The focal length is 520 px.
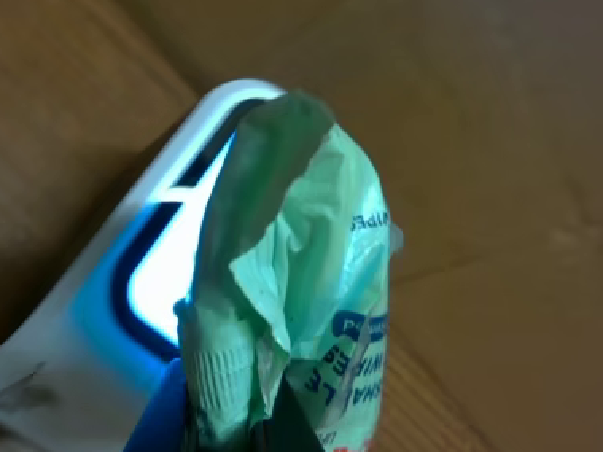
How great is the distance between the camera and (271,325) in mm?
78

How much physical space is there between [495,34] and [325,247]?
152 mm

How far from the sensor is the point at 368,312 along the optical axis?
4.14 inches

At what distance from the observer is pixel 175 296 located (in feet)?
0.453

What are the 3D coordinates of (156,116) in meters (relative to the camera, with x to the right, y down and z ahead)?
(-0.070, -0.053, 0.240)

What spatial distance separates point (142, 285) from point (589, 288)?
0.213 m

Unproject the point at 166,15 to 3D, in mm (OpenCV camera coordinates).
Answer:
(-68, -106, 248)

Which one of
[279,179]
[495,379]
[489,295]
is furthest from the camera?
[495,379]

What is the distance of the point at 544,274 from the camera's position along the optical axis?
0.261 metres

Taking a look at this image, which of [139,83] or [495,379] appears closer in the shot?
[139,83]

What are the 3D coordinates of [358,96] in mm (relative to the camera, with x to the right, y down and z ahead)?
(25, -59, 238)

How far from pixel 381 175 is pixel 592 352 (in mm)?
137

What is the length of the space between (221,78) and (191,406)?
212 millimetres

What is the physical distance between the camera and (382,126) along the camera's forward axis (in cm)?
24.4

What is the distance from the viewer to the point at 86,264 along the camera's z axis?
124 millimetres

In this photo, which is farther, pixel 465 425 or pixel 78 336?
pixel 465 425

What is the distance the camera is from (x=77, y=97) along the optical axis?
0.212m

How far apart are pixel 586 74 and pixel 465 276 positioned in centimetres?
11.5

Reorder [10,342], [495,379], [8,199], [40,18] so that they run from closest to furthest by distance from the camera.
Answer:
[10,342] → [8,199] → [40,18] → [495,379]

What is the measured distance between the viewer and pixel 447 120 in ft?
0.755

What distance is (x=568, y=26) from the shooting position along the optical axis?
0.192 meters

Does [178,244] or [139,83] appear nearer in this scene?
[178,244]

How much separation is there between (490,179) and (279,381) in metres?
0.189
